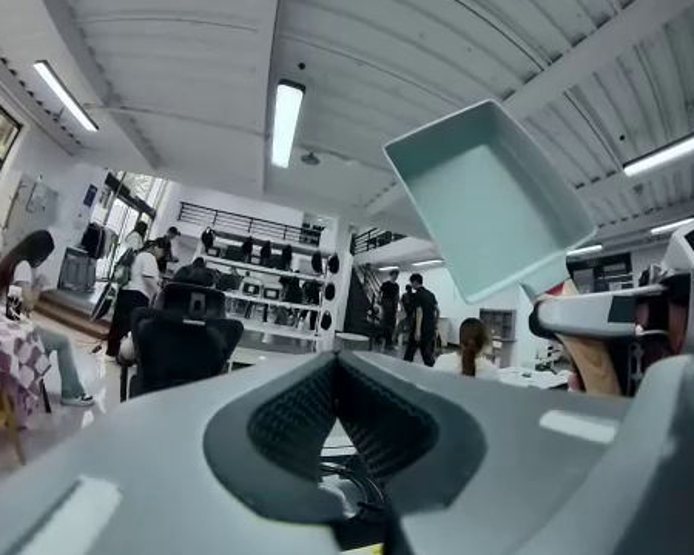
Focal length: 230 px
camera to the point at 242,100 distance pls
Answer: 167.3 cm
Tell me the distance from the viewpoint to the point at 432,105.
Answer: 162.3 cm
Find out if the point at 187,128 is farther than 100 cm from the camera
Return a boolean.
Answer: true
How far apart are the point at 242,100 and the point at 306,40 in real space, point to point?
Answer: 90.5 cm
